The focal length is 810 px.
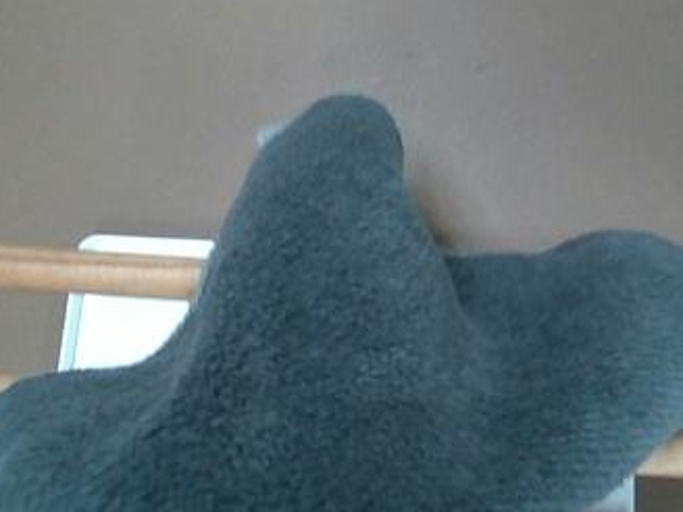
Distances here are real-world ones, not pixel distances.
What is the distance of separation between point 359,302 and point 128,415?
4.1cm

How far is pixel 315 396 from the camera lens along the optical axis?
11.4cm

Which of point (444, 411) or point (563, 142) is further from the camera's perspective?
point (563, 142)

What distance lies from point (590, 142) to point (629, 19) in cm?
5.9

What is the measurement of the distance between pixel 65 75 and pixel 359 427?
0.325 metres

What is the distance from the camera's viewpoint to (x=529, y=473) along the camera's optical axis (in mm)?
116

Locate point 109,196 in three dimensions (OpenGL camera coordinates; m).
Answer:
(-0.106, 0.027, -0.371)

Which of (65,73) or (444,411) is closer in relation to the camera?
(444,411)

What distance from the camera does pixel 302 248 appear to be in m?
0.142

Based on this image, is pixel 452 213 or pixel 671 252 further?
pixel 452 213

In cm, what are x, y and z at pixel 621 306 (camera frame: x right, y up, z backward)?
(6.1, -1.1, -17.4)

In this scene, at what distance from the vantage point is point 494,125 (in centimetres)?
34.5

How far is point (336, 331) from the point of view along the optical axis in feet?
0.413

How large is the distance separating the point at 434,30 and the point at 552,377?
0.249 m

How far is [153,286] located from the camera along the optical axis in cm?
25.6

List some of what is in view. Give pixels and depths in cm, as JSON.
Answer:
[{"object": "towel", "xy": [352, 404], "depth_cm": 11.5}]

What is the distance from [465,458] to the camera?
0.373 ft

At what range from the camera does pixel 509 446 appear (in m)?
0.119
